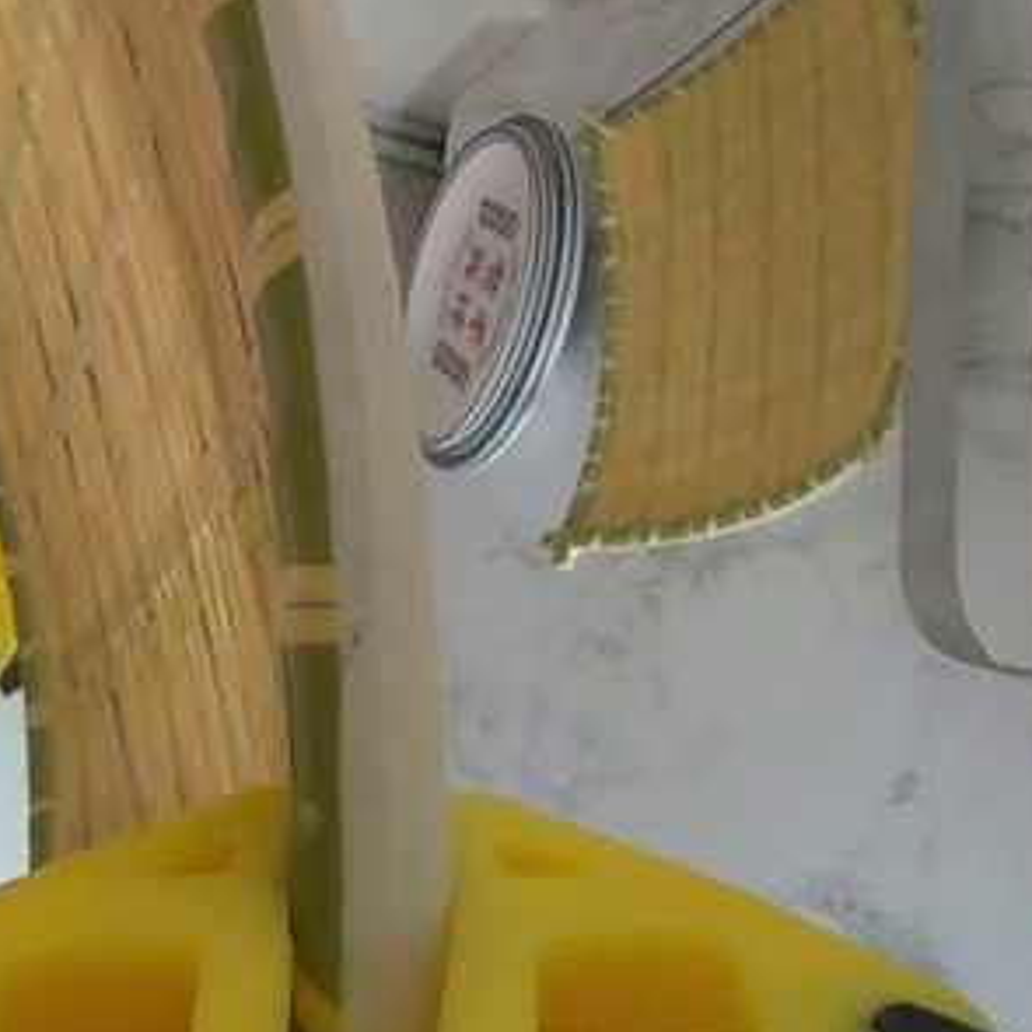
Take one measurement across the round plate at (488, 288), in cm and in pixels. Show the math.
True span ≈ 19.1 cm
Opposite edges: (453, 469), (534, 118)
Span in pixels = sqrt((534 - 453)^2 + (469 - 118)^2) = 360 px
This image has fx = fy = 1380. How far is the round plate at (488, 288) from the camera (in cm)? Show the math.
Distance = focal length * true span / span in pixels = 1380 * 19.1 / 360 = 73.2 cm
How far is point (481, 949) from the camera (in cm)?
6.9
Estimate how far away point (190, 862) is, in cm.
8.0
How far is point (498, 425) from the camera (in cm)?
69.9
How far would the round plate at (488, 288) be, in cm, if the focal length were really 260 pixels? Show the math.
Distance = focal length * true span / span in pixels = 260 * 19.1 / 360 = 13.8 cm
